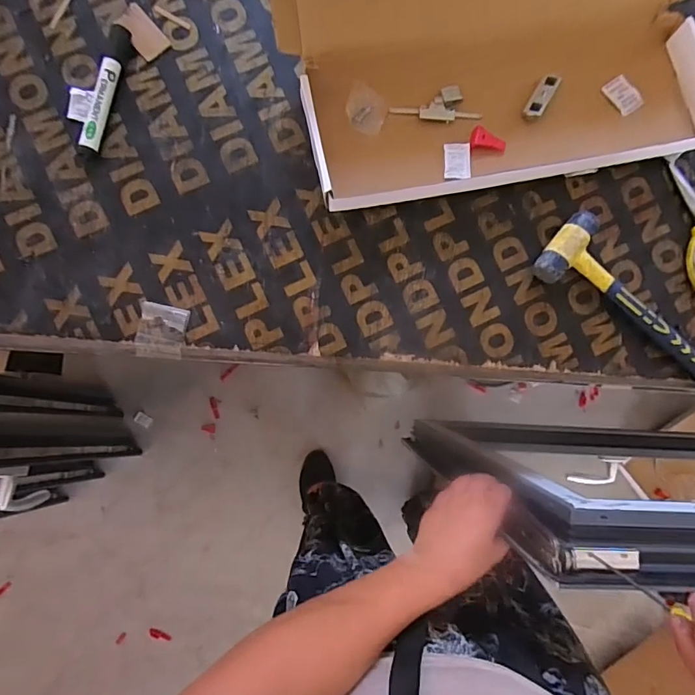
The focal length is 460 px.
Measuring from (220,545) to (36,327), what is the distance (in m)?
0.925

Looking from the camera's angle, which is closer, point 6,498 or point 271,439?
point 6,498

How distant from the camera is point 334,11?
0.455 meters

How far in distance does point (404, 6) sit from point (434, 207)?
0.680 feet

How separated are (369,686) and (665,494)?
53.81 inches

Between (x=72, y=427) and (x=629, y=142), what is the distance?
1.075 metres

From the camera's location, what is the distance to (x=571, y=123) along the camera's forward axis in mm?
496

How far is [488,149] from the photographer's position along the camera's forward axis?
0.478 meters

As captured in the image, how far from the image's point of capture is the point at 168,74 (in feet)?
1.538

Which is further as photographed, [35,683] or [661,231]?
[35,683]

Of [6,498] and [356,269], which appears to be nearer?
[356,269]

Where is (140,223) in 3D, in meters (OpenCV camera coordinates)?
(-0.204, -0.122, 0.458)

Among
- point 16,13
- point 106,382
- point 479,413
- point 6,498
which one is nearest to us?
point 16,13

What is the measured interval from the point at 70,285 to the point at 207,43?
28.0 cm

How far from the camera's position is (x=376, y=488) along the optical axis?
124.7 centimetres

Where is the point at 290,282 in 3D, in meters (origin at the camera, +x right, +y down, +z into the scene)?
(-0.057, -0.065, 0.465)

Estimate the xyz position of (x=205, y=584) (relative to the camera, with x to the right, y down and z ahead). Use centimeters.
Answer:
(-36.4, 60.8, 119.5)

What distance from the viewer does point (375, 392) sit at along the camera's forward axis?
3.669 feet

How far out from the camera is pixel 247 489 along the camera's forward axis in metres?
1.217

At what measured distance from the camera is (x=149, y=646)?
118.3 cm

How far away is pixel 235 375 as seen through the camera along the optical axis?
1.254 metres

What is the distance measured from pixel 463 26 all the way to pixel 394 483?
3.434ft

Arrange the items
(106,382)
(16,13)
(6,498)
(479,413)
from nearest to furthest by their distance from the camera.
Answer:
(16,13) → (6,498) → (106,382) → (479,413)
